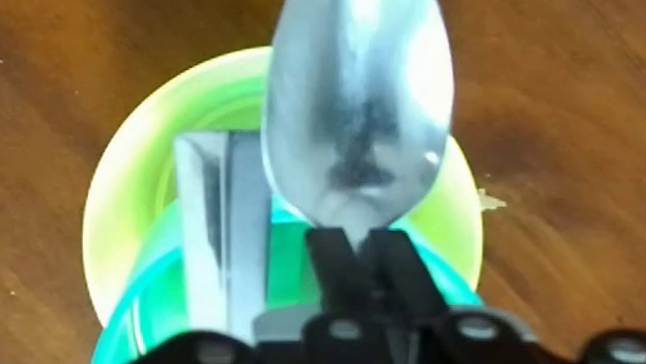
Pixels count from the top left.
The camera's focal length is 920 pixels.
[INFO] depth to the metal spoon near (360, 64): 16.5 cm
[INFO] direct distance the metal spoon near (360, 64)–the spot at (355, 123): 1.0 cm
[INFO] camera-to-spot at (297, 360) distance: 12.5 cm
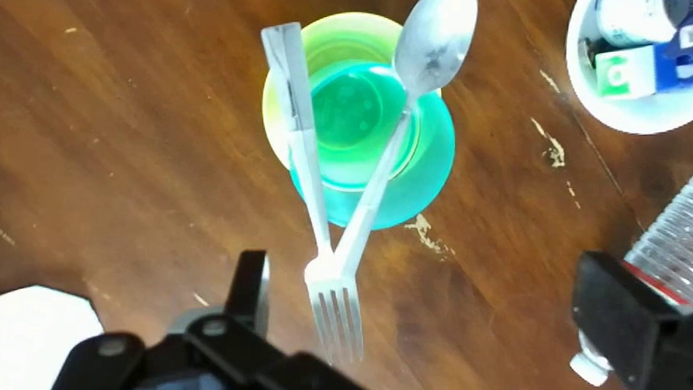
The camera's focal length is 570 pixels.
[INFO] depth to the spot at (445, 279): 48.8 cm
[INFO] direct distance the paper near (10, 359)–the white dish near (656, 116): 53.9 cm
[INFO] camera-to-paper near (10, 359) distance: 44.9 cm
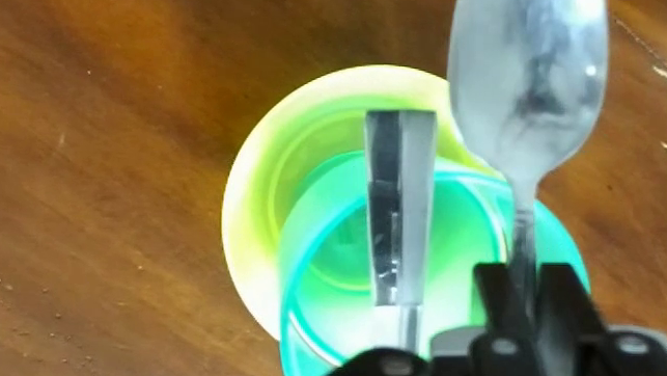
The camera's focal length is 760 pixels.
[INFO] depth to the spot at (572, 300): 14.5 cm
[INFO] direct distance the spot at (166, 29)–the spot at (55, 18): 4.2 cm
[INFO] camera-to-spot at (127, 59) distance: 31.9 cm
